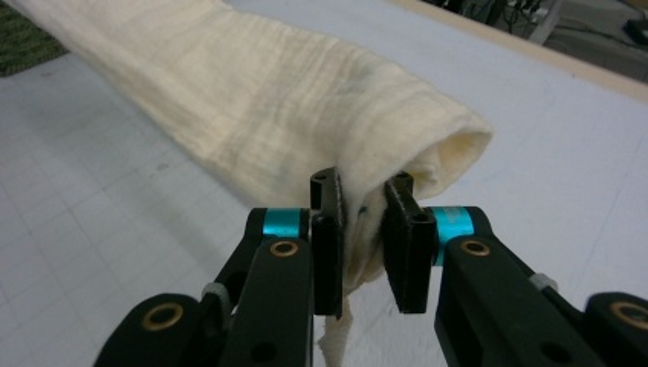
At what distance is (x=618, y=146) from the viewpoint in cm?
26.6

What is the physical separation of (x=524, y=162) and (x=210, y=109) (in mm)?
233

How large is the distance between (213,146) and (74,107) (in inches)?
9.44

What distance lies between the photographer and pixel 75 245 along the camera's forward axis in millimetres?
207

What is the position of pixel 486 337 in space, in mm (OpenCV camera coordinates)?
(25, 24, 51)

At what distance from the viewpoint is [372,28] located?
14.91 inches

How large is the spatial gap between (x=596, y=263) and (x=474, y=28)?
11.80 inches

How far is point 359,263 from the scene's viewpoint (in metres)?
0.092

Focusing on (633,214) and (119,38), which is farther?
(633,214)

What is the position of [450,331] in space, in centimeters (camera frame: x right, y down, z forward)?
(2.6, 3.0, 6.8)

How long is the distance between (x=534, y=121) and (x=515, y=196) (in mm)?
91

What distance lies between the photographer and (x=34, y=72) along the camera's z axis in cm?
32.1

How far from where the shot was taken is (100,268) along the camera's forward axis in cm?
19.8

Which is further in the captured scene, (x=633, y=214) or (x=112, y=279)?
(x=633, y=214)

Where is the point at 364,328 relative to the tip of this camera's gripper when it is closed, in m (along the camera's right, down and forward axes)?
(0.013, 0.072, 0.066)

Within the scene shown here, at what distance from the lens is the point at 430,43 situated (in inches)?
14.13

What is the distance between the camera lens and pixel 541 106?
295mm

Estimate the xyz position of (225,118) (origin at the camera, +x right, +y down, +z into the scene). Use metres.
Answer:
(-0.039, -0.026, 0.133)

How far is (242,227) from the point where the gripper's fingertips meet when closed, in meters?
0.123

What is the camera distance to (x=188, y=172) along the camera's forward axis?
9.64 inches

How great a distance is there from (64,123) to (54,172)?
0.056 m

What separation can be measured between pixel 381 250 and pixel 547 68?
345 mm

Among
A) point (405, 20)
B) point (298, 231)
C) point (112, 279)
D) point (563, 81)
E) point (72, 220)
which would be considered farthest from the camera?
point (405, 20)

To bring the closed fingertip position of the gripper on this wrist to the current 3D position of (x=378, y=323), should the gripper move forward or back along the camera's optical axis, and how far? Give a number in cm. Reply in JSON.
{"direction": "forward", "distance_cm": 6.8}

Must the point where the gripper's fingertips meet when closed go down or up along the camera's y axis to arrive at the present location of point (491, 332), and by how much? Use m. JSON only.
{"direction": "down", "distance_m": 0.016}

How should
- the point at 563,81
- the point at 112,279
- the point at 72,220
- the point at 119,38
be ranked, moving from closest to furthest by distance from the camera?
the point at 119,38, the point at 112,279, the point at 72,220, the point at 563,81

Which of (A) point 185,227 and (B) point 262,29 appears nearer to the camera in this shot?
(B) point 262,29
